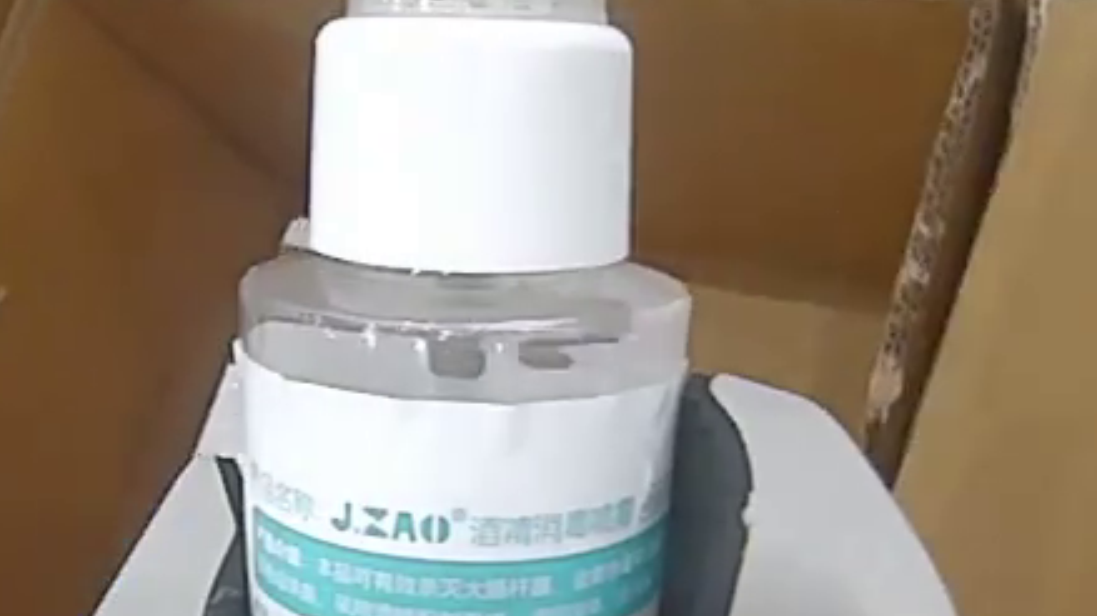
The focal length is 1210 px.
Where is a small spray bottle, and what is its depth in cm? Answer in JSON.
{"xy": [457, 371], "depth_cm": 9.2}
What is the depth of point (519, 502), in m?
0.10
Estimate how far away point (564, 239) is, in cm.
9.8
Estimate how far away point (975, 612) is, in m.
0.19
